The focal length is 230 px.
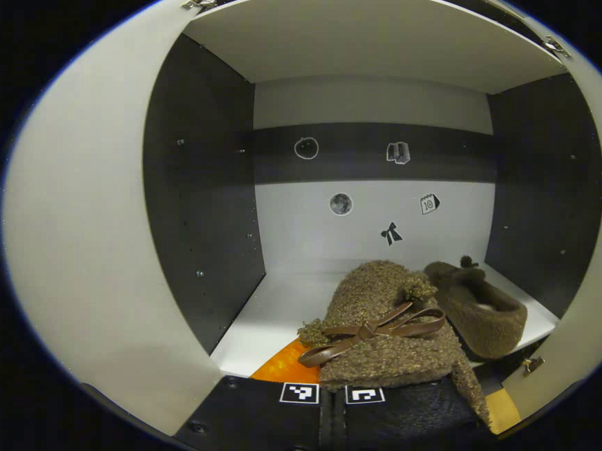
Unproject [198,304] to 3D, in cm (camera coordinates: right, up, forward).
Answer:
(-11.5, -9.5, 20.7)

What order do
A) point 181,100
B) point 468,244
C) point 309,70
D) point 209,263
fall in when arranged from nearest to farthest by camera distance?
1. point 181,100
2. point 209,263
3. point 309,70
4. point 468,244

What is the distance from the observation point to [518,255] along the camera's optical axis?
0.789 feet

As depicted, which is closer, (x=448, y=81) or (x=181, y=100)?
(x=181, y=100)

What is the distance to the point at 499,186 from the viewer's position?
295mm

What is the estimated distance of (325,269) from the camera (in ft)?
1.38

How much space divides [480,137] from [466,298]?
35.4 centimetres

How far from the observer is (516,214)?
0.25m

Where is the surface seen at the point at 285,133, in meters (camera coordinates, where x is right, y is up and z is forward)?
(-0.032, 0.184, 0.361)

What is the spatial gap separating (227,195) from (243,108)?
17.2 centimetres

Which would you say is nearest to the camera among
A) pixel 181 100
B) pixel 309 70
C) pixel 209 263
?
pixel 181 100

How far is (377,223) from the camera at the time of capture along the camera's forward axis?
14.96 inches

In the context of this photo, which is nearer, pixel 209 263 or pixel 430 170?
pixel 209 263

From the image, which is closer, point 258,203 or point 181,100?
point 181,100

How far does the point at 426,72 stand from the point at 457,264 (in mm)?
436

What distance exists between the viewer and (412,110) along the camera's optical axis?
310 mm

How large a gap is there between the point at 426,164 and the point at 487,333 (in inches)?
12.77

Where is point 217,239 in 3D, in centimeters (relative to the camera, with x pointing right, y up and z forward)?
(-10.6, -1.9, 26.5)

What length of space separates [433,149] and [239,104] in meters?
0.34

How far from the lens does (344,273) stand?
41.6 cm

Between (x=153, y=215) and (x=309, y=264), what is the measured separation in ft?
1.04

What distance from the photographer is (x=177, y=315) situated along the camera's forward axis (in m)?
0.15

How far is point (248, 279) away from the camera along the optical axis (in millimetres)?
353
